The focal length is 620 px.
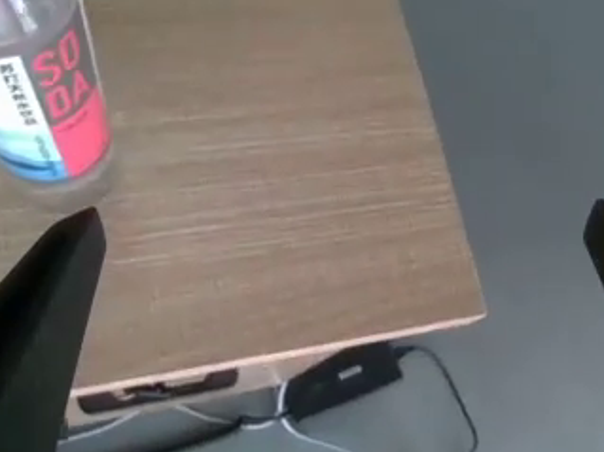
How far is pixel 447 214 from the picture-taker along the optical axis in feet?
1.322

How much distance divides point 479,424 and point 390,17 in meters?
0.917

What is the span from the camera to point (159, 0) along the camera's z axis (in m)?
0.407

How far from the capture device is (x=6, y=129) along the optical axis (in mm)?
253

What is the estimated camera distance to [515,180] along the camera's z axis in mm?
1312

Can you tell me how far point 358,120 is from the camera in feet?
1.358

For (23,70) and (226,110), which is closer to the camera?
(23,70)

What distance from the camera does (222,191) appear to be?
37.7cm

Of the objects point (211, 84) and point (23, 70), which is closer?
point (23, 70)

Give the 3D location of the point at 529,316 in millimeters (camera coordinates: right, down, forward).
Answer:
(456, 183, 1234)

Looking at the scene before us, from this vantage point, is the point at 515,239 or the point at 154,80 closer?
the point at 154,80

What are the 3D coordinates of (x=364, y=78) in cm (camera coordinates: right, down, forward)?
(4.3, -10.0, 42.5)

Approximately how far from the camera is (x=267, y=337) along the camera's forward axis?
0.353 meters

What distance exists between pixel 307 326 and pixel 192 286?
7.1cm

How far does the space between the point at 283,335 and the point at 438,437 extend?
2.857 feet

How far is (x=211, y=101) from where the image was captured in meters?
0.395

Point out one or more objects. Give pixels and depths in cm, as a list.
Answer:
- bottle (2, 61): 21.1 cm

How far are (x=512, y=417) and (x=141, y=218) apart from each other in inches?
39.91
